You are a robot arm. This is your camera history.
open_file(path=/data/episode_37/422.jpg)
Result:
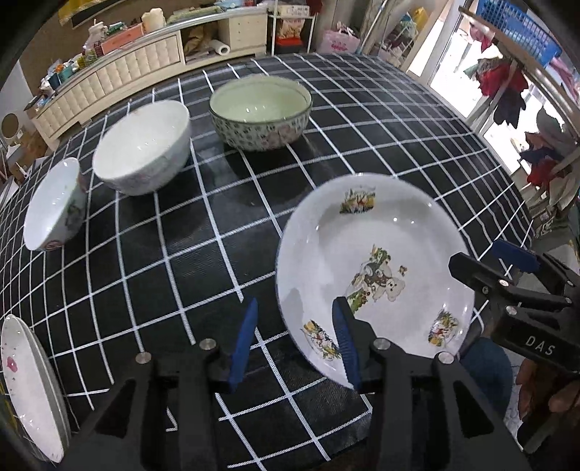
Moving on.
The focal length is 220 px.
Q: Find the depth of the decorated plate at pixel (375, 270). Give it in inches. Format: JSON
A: {"answer_in": 7.1}
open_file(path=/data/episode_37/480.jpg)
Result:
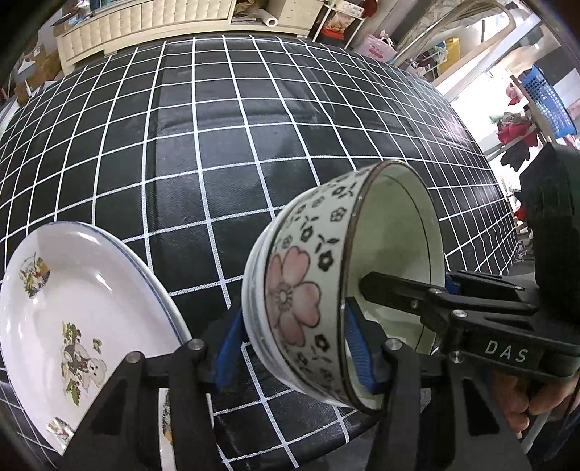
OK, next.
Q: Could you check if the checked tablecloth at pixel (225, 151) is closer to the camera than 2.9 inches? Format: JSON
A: {"answer": false}
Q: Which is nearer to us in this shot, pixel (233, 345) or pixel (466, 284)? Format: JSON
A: {"answer": "pixel (233, 345)"}
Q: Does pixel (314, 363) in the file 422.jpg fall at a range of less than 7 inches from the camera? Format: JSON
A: {"answer": true}
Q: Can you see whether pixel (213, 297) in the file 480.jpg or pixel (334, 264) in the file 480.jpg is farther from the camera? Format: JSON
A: {"answer": "pixel (213, 297) in the file 480.jpg"}
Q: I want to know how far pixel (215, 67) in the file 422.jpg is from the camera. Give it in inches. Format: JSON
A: {"answer_in": 12.4}
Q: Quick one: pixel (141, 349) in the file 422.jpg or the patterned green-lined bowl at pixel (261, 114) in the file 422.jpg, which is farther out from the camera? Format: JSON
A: {"answer": "patterned green-lined bowl at pixel (261, 114) in the file 422.jpg"}
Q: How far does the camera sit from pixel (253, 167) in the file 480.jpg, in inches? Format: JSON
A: {"answer_in": 7.2}
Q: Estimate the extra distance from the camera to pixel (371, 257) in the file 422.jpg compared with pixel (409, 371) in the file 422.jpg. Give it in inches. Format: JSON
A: {"answer_in": 4.9}
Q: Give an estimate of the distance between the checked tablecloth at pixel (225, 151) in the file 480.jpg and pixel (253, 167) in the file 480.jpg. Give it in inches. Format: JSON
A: {"answer_in": 1.2}
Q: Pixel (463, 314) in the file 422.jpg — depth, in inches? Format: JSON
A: {"answer_in": 5.8}
